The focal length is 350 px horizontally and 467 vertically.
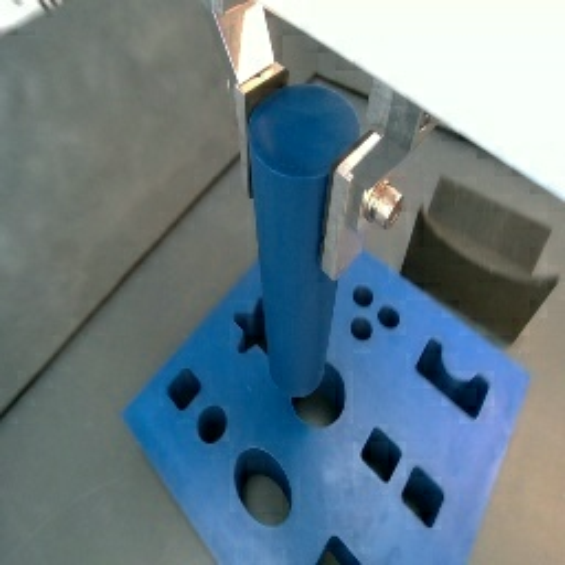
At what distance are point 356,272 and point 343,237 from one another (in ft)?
0.667

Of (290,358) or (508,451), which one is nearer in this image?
(290,358)

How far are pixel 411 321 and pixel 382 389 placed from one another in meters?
0.058

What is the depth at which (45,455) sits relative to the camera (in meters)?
0.298

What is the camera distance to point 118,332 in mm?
356

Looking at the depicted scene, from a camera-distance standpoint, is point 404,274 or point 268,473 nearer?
point 268,473

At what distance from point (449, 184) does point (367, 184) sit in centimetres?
34.1

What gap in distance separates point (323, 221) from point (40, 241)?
0.322m

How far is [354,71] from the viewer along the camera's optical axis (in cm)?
55.1

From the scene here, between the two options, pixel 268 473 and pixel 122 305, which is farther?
pixel 122 305

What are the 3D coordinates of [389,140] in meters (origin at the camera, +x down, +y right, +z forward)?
(-0.035, 0.037, 0.111)

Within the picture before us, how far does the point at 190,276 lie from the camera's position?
38.8 centimetres

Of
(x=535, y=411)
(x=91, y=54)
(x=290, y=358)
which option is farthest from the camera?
(x=91, y=54)

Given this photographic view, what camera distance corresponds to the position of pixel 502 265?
37.5cm

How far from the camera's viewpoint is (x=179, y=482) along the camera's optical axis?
239 mm

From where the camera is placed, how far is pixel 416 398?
26.3 centimetres

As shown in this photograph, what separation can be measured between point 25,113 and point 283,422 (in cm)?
33.0

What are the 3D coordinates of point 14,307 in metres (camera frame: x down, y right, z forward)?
(0.016, -0.245, 0.321)

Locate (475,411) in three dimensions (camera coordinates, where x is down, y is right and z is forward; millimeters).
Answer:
(75, 157, 270)

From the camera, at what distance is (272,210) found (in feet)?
0.434

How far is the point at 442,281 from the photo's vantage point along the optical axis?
0.352m

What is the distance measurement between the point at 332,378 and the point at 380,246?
0.167 meters

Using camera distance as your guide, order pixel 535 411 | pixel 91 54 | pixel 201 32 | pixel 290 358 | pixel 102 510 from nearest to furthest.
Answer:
1. pixel 290 358
2. pixel 102 510
3. pixel 535 411
4. pixel 91 54
5. pixel 201 32
